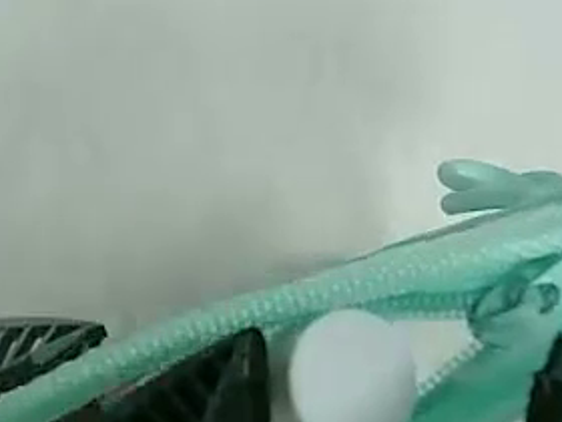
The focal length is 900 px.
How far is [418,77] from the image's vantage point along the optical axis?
34.8 centimetres

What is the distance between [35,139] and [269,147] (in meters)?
0.088

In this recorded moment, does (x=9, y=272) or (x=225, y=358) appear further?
(x=9, y=272)

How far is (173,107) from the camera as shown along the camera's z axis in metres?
0.345

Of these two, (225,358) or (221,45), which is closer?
(225,358)

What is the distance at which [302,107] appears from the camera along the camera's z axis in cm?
34.5

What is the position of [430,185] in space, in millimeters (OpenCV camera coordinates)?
(56, -9, 337)

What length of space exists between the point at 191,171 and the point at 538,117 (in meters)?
0.134

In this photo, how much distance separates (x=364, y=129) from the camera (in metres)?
0.343

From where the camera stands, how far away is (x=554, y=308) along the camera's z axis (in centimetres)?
16.0

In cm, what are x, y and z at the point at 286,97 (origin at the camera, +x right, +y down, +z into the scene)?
(0.2, -4.3, 34.6)

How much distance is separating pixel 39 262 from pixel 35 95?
64 millimetres

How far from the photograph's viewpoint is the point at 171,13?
355mm

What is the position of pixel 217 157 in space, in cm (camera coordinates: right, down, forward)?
(-2.4, -2.0, 34.0)

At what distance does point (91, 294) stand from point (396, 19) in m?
0.157

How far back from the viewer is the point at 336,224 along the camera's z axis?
334 millimetres

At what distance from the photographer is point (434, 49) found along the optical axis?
351 mm

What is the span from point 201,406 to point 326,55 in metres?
0.249

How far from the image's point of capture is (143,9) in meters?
0.356
